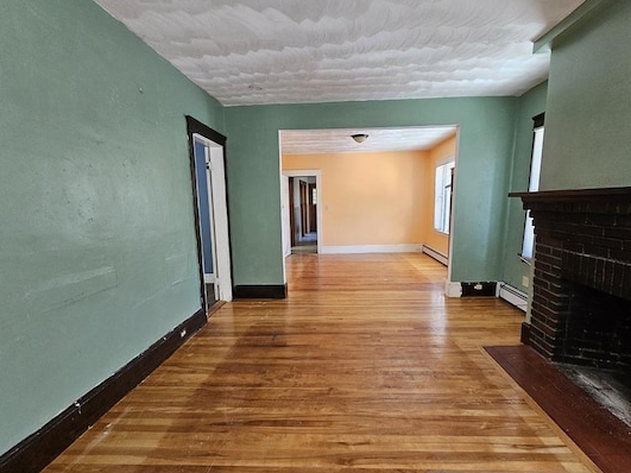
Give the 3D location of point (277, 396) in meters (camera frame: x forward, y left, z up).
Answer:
(1.93, 0.24, -1.05)

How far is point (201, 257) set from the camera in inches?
125

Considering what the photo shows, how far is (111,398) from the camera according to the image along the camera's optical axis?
190cm

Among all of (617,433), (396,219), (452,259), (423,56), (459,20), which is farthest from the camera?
(396,219)

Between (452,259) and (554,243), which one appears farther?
(452,259)

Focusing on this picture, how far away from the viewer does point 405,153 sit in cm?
724

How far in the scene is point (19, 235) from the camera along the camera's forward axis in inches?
57.4

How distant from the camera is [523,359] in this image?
2149 mm

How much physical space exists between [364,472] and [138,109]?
8.78ft

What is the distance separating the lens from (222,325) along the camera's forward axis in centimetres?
319

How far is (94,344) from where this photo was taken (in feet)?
6.01

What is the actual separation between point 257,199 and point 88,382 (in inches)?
104

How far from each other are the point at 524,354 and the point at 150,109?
3.48 meters

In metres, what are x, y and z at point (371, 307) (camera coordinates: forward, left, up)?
(3.55, -0.69, -0.87)

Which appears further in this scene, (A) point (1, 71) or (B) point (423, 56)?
(B) point (423, 56)

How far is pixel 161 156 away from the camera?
258cm

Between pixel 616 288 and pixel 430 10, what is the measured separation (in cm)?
202

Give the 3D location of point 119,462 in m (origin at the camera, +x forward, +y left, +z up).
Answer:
(1.47, 0.94, -1.10)

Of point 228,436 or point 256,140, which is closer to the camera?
point 228,436

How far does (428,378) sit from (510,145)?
3.09 metres

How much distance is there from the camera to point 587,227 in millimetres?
1805

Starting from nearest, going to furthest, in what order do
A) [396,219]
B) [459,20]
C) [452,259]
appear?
[459,20]
[452,259]
[396,219]

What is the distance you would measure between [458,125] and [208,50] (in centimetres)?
281
